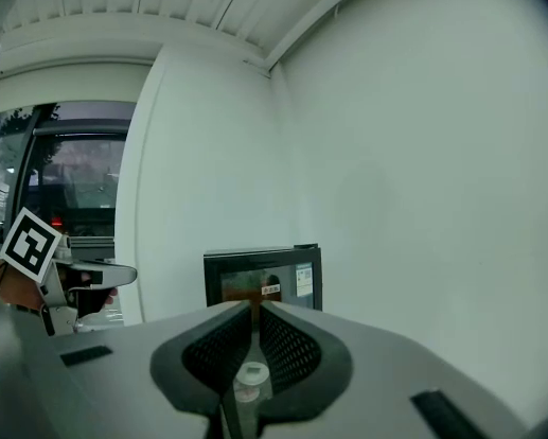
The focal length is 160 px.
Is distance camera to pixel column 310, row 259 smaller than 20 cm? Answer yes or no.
No
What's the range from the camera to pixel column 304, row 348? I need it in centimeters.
6.3 cm
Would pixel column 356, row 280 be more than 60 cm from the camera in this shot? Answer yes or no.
Yes
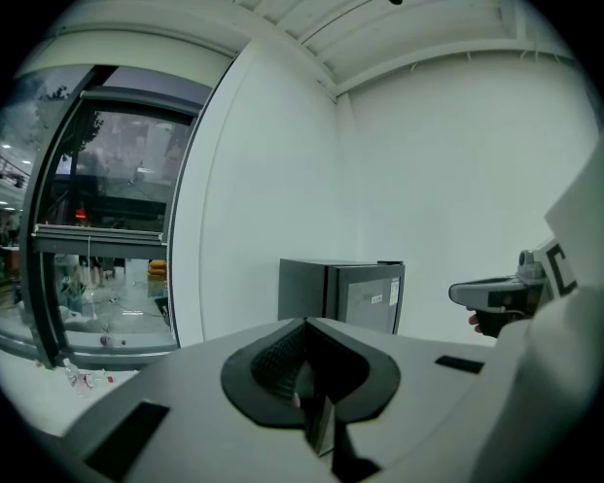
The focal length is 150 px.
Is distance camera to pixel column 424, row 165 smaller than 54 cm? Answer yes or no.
No
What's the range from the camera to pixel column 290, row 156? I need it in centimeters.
77.1 cm
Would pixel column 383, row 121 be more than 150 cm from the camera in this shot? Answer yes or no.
No
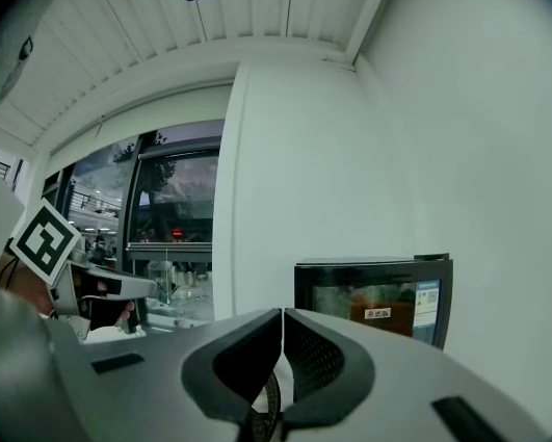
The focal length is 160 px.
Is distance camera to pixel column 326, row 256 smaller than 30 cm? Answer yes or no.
No
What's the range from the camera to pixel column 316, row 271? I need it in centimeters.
35.1 cm
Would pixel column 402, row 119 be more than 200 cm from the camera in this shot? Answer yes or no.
No
